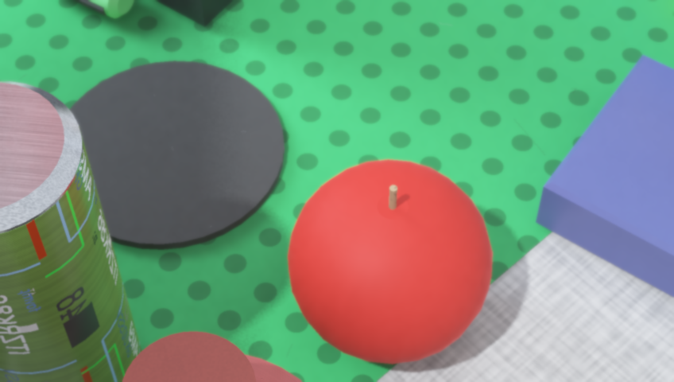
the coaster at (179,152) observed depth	49.0 centimetres
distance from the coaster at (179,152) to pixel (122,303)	11.2 centimetres
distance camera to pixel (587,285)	45.7 centimetres
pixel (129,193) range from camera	47.8 centimetres
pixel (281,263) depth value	46.3 centimetres
